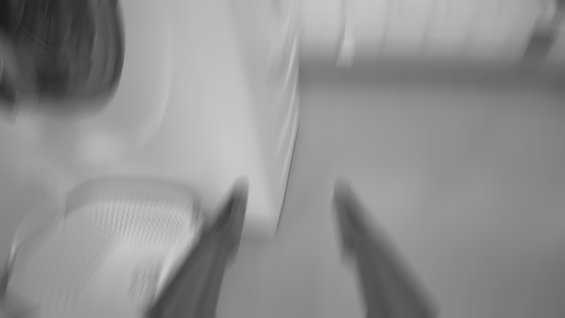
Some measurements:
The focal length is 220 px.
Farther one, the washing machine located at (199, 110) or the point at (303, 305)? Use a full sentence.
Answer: Checking the washing machine located at (199, 110) against the point at (303, 305), the farther from the camera turns out to be the point at (303, 305).
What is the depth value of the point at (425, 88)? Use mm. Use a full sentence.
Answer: Seen from the camera, the point at (425, 88) lies at a depth of 892 mm.
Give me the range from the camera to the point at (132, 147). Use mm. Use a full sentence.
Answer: In this image, the depth of the point at (132, 147) is roughly 343 mm.
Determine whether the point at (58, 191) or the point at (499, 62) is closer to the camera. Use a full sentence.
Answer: Measured from the camera, the closer of the point at (58, 191) and the point at (499, 62) is the point at (58, 191).
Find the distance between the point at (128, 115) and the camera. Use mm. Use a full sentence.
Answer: The estimated depth of the point at (128, 115) from the camera is 320 mm.
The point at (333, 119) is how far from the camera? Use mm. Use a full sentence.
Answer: Looking through the camera, the point at (333, 119) is about 790 mm away.
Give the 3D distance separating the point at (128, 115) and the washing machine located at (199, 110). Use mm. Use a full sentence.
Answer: The point at (128, 115) and the washing machine located at (199, 110) sit about 136 mm from each other.
